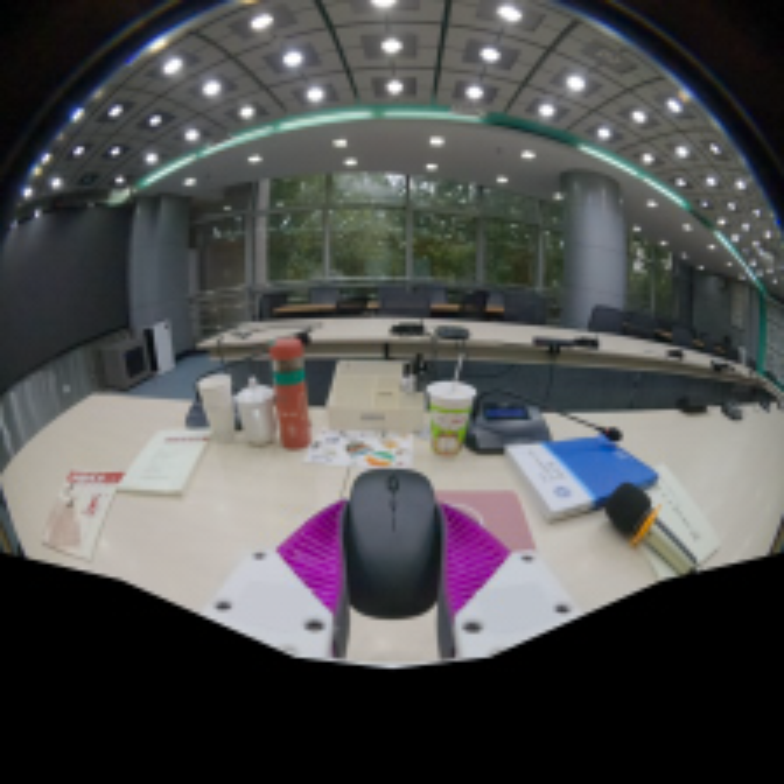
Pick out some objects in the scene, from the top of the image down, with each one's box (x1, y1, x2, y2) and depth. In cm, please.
- red bottle: [270, 340, 312, 448], 55.3 cm
- beige box: [326, 360, 424, 434], 72.9 cm
- white paper cup: [196, 374, 234, 444], 57.8 cm
- white lidded mug: [234, 378, 276, 444], 57.7 cm
- white paper cup: [427, 382, 476, 455], 53.5 cm
- white notebook: [119, 430, 210, 494], 51.1 cm
- colorful sticker sheet: [304, 430, 413, 469], 62.0 cm
- blue and white book: [508, 438, 658, 518], 46.6 cm

